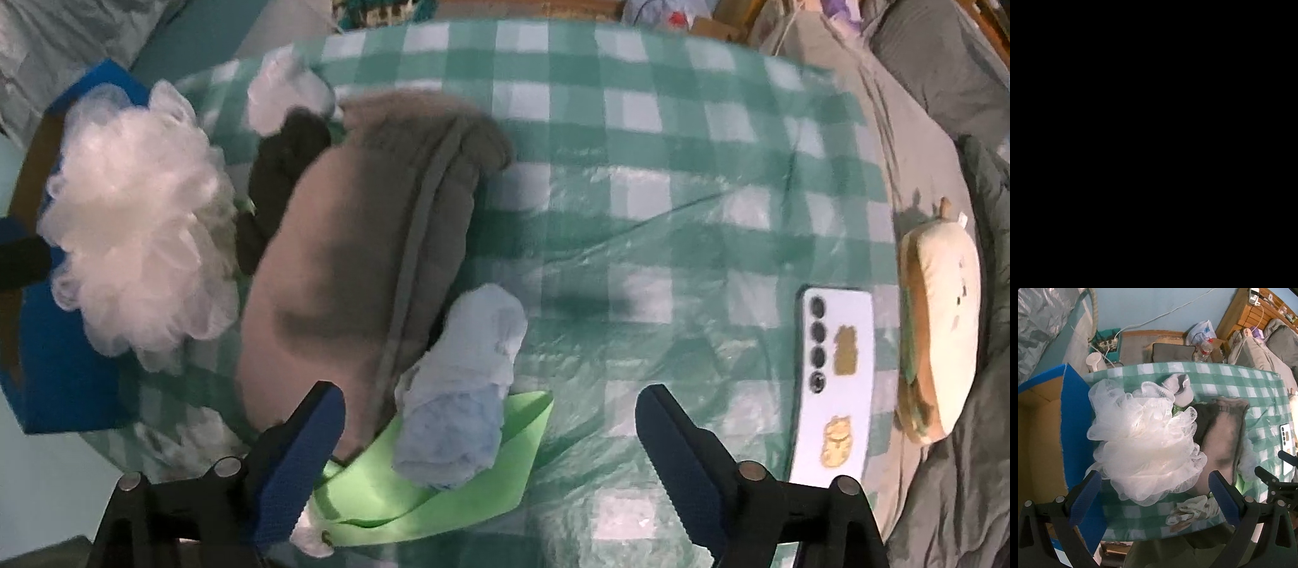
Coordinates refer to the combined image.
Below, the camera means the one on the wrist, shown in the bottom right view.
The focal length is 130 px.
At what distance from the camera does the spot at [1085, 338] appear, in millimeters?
Estimated at 774 mm.
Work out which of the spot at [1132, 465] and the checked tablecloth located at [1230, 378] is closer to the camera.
The spot at [1132, 465] is closest.
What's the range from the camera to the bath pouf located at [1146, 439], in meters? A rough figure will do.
The camera is 0.14 m from the bath pouf located at [1146, 439].
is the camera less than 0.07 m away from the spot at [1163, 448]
No
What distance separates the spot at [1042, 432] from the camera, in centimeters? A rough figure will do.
About 23 cm from the camera.
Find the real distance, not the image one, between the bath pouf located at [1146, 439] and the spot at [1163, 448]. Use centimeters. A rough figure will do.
2 cm or so.
